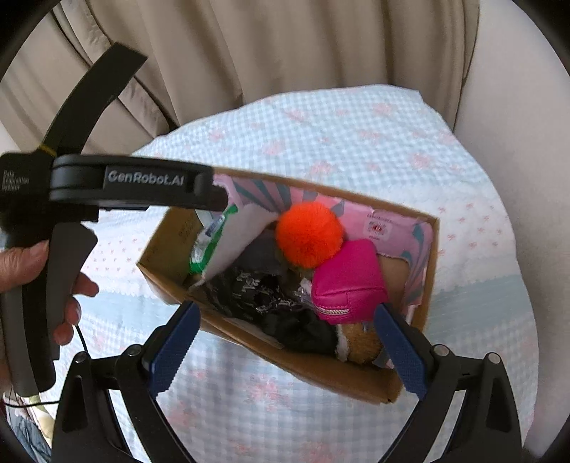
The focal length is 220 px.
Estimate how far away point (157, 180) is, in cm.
8.4
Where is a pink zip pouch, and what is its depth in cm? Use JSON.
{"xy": [349, 281], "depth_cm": 18.1}
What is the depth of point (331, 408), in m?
0.192
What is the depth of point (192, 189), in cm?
10.1
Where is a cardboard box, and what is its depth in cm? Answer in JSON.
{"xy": [380, 384], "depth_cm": 13.2}
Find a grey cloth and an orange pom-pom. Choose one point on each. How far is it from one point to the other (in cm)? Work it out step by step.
Grey cloth: pixel (238, 242), depth ~ 23.2 cm
Orange pom-pom: pixel (310, 234), depth ~ 22.0 cm
Offset in the image plane ~ 7.5 cm
Depth offset = 23.2 - 22.0 = 1.2 cm
Total distance = sqrt(offset in the image plane**2 + depth offset**2) = sqrt(7.5**2 + 1.2**2) = 7.6 cm
